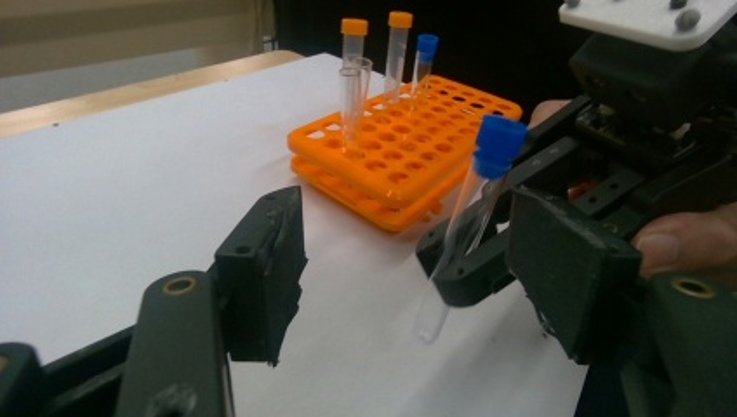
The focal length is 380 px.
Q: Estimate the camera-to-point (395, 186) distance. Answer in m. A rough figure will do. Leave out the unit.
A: 0.27
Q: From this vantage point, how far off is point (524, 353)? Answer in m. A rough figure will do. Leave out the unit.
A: 0.23
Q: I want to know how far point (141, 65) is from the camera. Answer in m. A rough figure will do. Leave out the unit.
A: 1.90
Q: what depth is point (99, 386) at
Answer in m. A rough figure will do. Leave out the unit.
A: 0.06
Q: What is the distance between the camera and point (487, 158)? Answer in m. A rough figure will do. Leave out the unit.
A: 0.13
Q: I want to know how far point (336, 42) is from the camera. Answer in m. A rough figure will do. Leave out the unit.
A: 1.42
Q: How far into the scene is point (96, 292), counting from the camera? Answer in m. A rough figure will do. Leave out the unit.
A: 0.23
